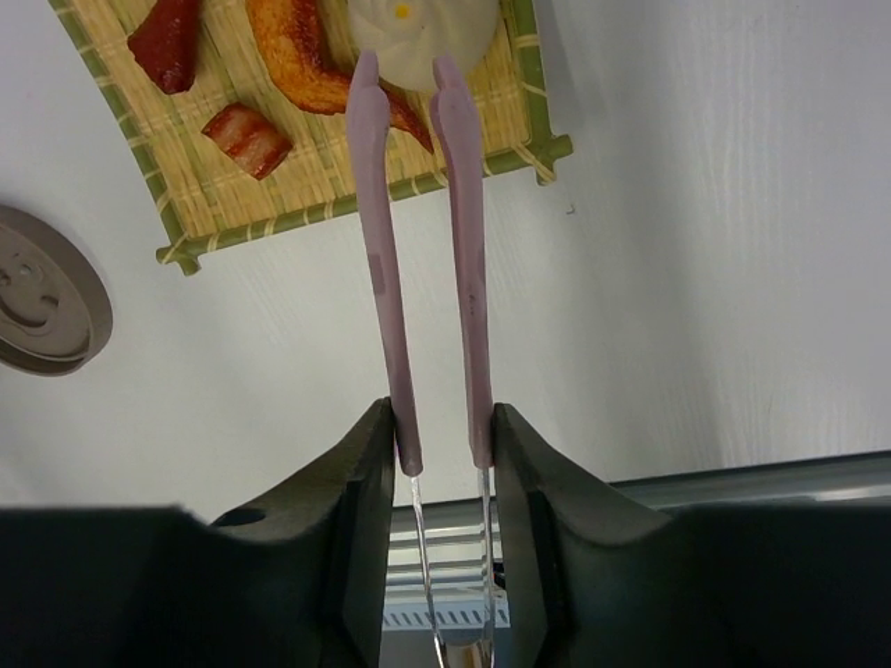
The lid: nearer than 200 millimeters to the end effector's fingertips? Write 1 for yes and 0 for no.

0

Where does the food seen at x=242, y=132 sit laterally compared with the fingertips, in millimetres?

Left 94 millimeters

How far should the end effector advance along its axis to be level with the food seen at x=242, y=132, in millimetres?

155 millimeters

